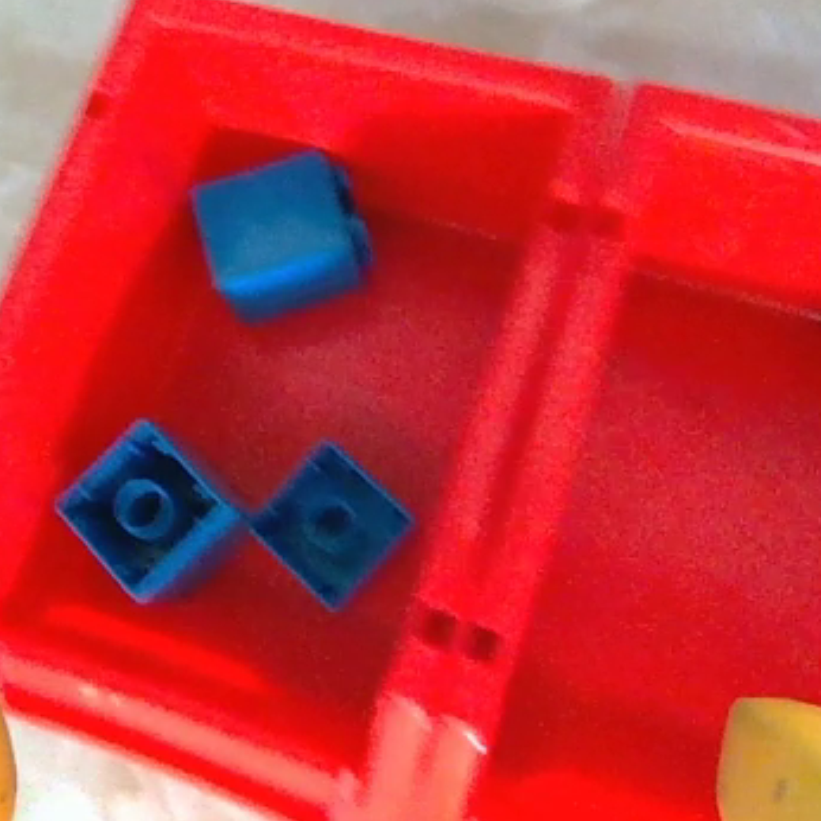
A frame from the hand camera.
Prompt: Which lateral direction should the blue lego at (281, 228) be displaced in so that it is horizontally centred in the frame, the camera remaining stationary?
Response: right

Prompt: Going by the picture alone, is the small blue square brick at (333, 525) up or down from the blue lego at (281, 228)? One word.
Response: down

